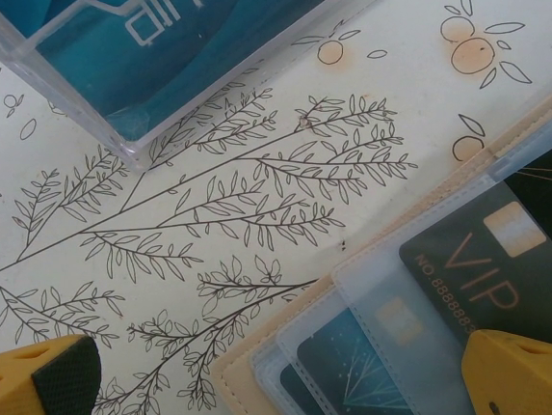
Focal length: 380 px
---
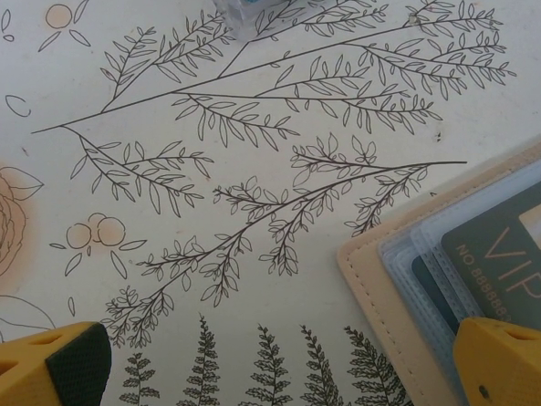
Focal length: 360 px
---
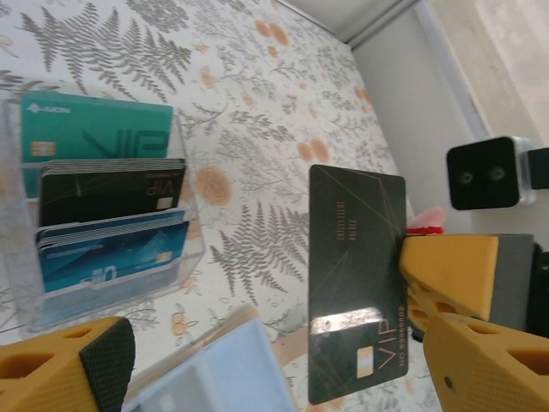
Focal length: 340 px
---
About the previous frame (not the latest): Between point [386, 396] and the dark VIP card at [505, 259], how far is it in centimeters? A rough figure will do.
The dark VIP card at [505, 259] and point [386, 396] are 5 cm apart.
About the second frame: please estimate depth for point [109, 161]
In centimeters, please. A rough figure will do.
The camera sees point [109, 161] at a depth of 12 cm.
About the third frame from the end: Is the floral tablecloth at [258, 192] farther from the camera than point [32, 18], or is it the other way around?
Between point [32, 18] and the floral tablecloth at [258, 192], the one that lies farther from the camera is the floral tablecloth at [258, 192].
